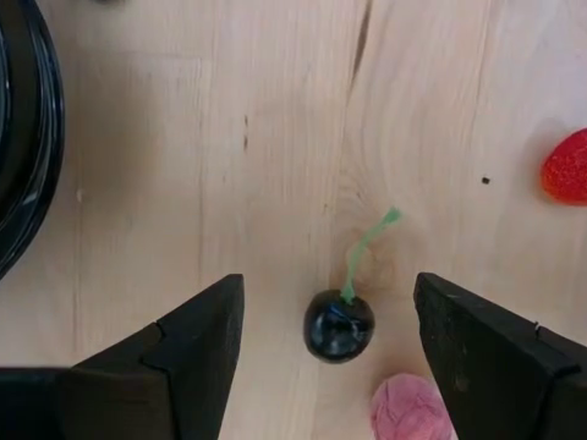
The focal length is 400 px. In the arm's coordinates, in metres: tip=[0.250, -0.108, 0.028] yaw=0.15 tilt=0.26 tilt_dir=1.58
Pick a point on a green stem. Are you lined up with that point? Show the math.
Green stem: at (354, 265)
Where the gripper would land: (307, 266)
Gap right in the picture ≈ 0.017 m
Gap up in the picture ≈ 0.000 m
Picture right, in the arm's axes = (cos(yaw), sin(yaw)) = (cos(0.15), sin(0.15)) = (0.989, 0.149)
Picture up, in the arm's axes = (-sin(yaw), cos(yaw)) = (-0.149, 0.989)
Move = gap right · picture right + gap up · picture up = 0.017 · (0.989, 0.149) + 0.000 · (-0.149, 0.989) = (0.017, 0.003) m
Target = tip + move = (0.250, -0.108) + (0.017, 0.003) = (0.267, -0.105) m
Length of the move = √(0.017² + 0.003²) = 0.017 m
Lined up (within 0.02 m)? 0.017 < 0.02, so yes
